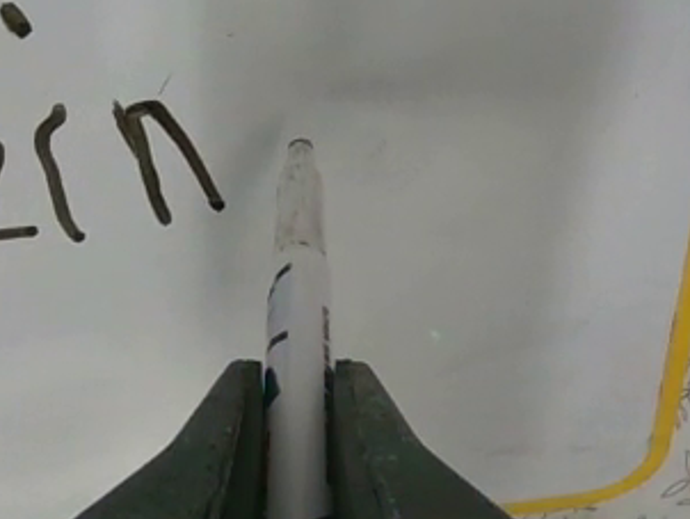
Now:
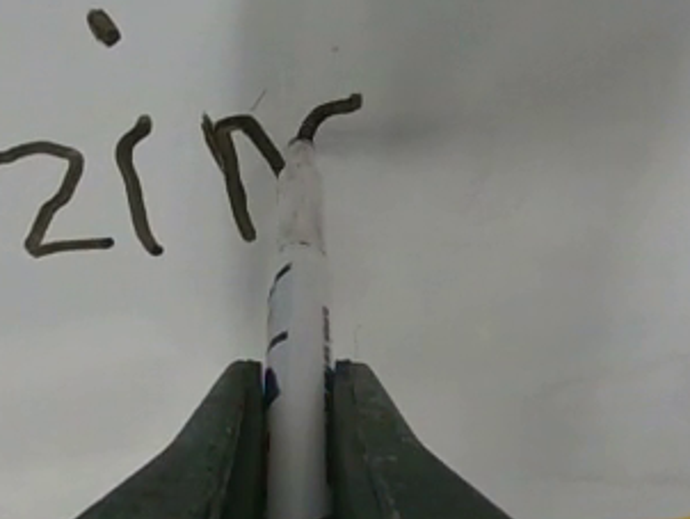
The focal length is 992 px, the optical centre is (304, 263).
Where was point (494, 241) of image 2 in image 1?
[391, 208]
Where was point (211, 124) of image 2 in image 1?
[121, 110]
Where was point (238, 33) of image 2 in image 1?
[137, 16]
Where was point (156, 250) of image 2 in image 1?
[78, 236]
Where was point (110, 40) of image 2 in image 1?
[22, 32]
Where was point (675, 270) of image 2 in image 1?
[560, 230]
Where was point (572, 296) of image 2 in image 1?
[469, 260]
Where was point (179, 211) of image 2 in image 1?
[97, 197]
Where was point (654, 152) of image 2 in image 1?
[526, 114]
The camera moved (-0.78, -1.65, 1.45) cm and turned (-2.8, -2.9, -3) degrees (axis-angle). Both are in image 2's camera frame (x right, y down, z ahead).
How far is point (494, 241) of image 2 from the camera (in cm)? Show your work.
Match in image 1: (391, 208)
Lens distortion: small
Without the rotation = (391, 208) rotated by (2.8, 2.9, 3) degrees = (446, 165)
Disparity in y = 165 - 241 = -76 px
Pixels from centre = 165 - 263 = -98 px
Depth = (focal length * move down - pixels from centre * move ahead) / disparity = (992 * (-1.65) - (-98) * 1.45) / (-76) = (-1636.8 - (-142.1)) / (-76) = -1494.7 / (-76) = 19.7 cm
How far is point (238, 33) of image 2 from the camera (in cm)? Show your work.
Match in image 1: (137, 16)
Lens distortion: small
Without the rotation = (137, 16) rotated by (2.8, 2.9, 3) degrees = (201, -41)
Disparity in y = -41 - 33 = -74 px
Pixels from centre = -41 - 263 = -304 px
Depth = (focal length * move down - pixels from centre * move ahead) / disparity = (992 * (-1.65) - (-304) * 1.45) / (-74) = (-1636.8 - (-440.8)) / (-74) = -1196 / (-74) = 16.2 cm
